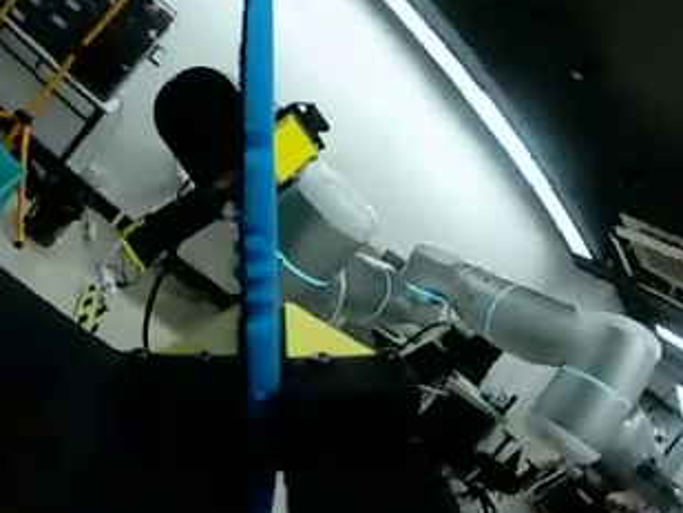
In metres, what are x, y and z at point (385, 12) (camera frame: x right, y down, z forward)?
(0.384, -1.784, 3.123)

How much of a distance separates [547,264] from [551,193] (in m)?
1.04

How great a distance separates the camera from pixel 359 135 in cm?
340.9

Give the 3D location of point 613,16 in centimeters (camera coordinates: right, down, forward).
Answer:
(202.6, -150.0, 257.9)

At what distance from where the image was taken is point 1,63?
2216mm

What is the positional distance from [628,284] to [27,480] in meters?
5.79

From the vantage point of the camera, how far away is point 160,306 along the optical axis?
272.9cm

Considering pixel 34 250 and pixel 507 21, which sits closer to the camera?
pixel 34 250

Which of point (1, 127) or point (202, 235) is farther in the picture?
point (202, 235)

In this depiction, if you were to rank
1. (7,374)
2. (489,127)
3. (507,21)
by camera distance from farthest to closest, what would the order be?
(489,127)
(507,21)
(7,374)

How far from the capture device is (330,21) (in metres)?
3.00

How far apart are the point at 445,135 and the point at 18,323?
3.58 meters

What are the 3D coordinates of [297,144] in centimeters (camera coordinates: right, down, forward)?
(-2.2, -5.6, 23.0)

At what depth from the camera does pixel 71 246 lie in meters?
2.34

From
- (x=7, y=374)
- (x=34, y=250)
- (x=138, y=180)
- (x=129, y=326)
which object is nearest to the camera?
(x=7, y=374)

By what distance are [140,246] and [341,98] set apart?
321.4 centimetres

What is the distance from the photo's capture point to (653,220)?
4.06m

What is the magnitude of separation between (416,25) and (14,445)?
3305 millimetres

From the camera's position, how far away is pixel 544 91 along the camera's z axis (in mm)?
3609

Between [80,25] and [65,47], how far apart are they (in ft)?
0.52

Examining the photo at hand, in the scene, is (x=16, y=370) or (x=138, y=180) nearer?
(x=16, y=370)

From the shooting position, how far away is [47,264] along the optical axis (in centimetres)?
201.6

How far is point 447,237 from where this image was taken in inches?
161.01
